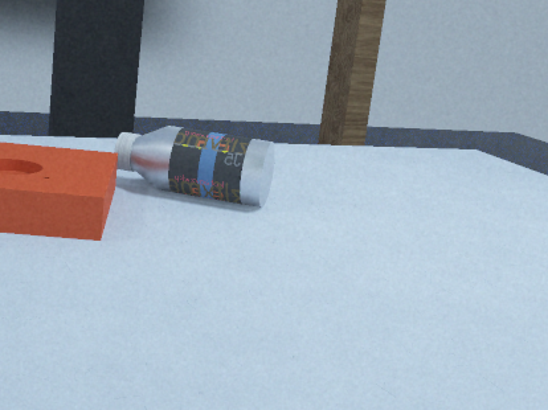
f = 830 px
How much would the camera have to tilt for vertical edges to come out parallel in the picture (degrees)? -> 15
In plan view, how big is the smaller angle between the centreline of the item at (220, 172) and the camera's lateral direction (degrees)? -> 11
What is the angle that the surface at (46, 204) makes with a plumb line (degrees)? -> 0
